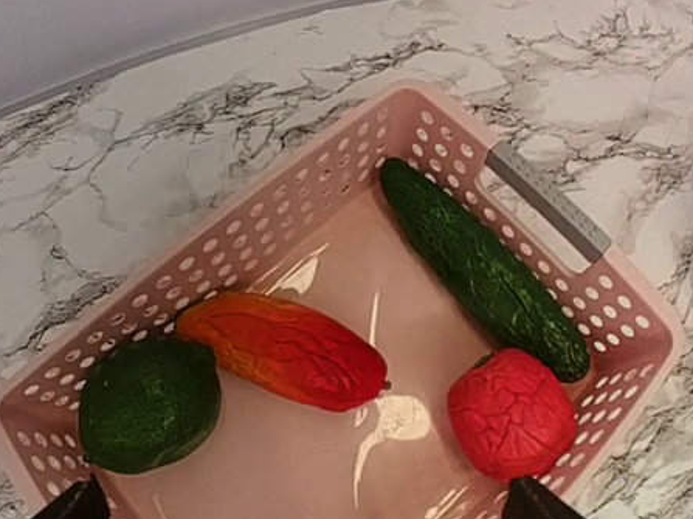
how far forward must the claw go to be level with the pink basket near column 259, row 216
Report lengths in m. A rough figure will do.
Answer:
About 0.19 meters along the axis.
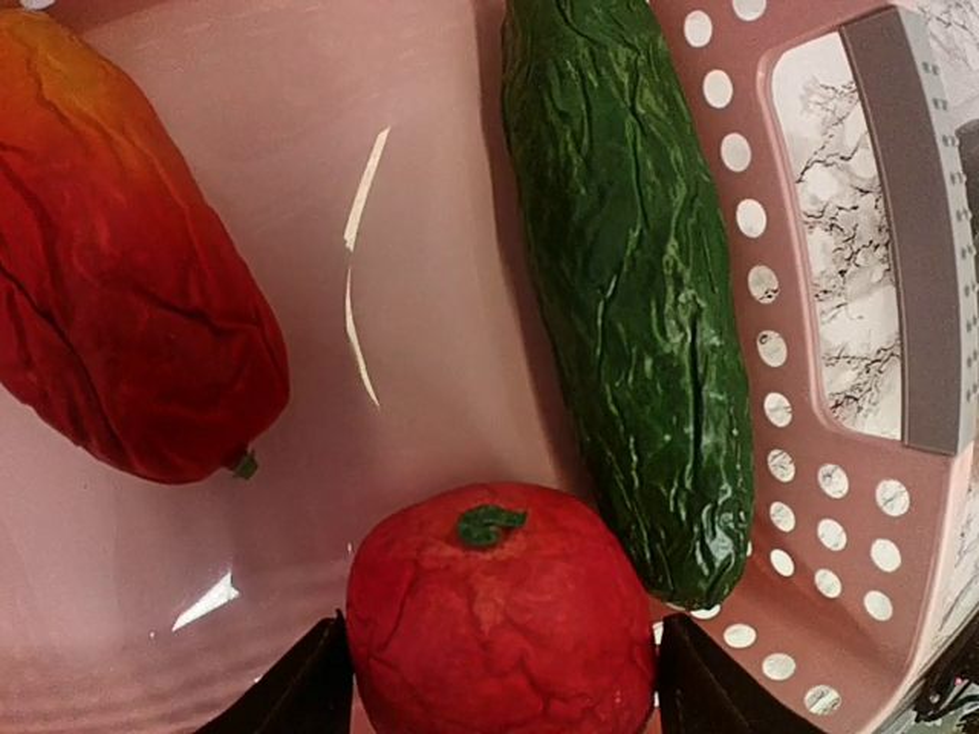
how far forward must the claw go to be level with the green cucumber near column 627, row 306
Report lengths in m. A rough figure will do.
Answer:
About 0.03 meters along the axis.
